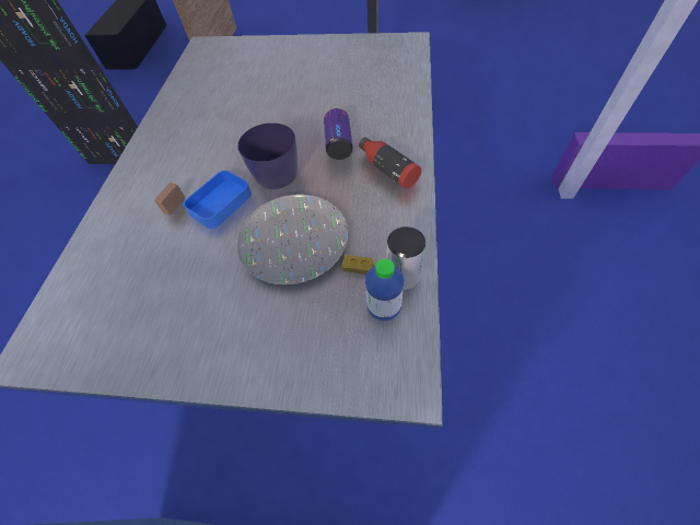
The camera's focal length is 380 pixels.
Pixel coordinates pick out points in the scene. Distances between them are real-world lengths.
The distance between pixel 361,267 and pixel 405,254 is 138 millimeters.
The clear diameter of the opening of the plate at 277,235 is 235 millimeters.
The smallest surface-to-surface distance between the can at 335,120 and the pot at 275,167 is 70 millimeters.
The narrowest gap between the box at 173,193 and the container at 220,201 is 34 millimeters.
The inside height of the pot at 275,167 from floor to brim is 93 millimeters.
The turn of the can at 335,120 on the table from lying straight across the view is 85°.
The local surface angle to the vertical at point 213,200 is 90°.
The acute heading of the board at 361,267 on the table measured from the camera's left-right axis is 13°.
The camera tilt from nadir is 33°.
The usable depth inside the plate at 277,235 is 15 millimeters.
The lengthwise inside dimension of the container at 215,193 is 130 millimeters.
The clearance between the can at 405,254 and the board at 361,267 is 29 millimeters.
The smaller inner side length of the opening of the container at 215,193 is 88 millimeters.
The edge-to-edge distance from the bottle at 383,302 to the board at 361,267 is 37 millimeters.
